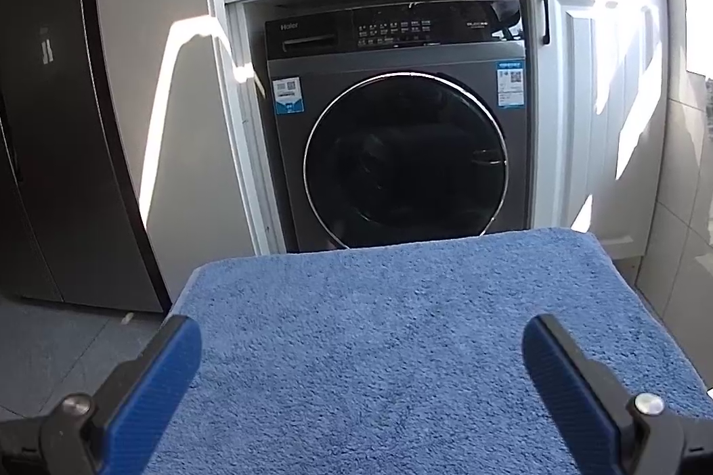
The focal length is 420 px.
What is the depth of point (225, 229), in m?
0.995
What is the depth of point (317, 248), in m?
1.077
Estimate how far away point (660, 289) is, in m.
0.968
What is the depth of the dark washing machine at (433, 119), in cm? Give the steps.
Actual size ≈ 59.3 cm
Opposite edges: (277, 135), (528, 110)
Size in the image = √((528 - 277)² + (135 - 110)²) = 252 px
Distance = focal length × actual size / size in the image = 420 × 59.3 / 252 = 98.8 cm
